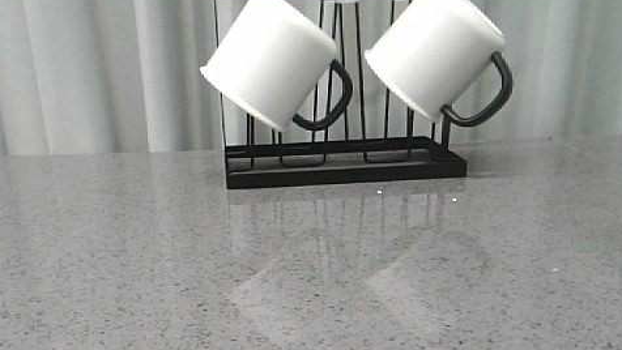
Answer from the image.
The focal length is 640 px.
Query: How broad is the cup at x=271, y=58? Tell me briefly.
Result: Around 86 mm, I'd say.
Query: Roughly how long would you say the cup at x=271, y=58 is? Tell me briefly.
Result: It comes to about 122 mm.
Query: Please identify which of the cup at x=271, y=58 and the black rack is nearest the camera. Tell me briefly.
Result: The cup is closer to the camera.
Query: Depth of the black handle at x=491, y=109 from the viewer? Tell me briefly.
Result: That's 545 mm.
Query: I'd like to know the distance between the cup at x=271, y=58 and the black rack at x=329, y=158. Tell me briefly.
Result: Around 195 mm.
